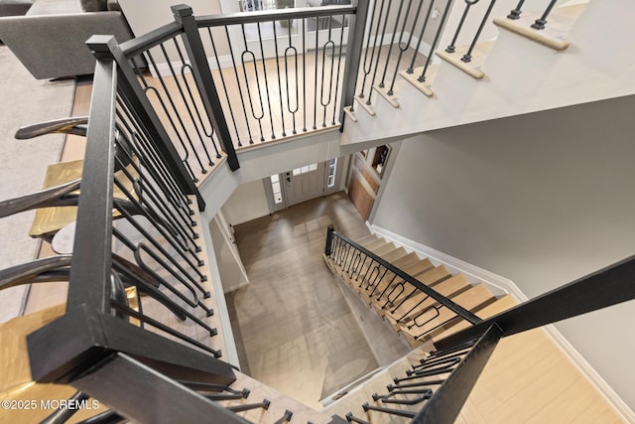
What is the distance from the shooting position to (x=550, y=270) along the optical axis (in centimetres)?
186

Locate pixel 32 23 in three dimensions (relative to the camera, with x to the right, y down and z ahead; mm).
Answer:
(-2815, -1860, 2396)

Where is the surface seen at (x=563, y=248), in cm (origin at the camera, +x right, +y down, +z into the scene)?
(176, 26, 174)

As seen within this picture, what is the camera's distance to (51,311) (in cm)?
94

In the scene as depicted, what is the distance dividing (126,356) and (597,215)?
2.37 meters

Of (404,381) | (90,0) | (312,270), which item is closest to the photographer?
(404,381)

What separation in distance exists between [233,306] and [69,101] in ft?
10.6

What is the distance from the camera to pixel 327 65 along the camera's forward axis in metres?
3.29

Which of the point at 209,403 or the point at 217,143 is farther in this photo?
the point at 217,143

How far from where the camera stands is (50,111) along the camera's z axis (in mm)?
2602

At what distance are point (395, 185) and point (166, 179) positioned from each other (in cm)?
331

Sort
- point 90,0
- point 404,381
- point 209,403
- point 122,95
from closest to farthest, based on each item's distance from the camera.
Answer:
point 209,403
point 122,95
point 404,381
point 90,0

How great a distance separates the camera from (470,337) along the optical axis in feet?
3.64

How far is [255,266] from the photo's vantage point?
424 centimetres

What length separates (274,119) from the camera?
248 centimetres

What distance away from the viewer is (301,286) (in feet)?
13.2

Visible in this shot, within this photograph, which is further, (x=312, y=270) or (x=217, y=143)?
(x=312, y=270)

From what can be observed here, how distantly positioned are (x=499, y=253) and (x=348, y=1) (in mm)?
4042

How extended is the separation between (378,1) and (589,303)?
4.27 meters

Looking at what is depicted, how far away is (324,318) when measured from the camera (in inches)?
144

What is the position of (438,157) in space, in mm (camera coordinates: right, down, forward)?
(1413, -640, 2846)

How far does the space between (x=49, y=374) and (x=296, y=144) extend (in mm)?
2207
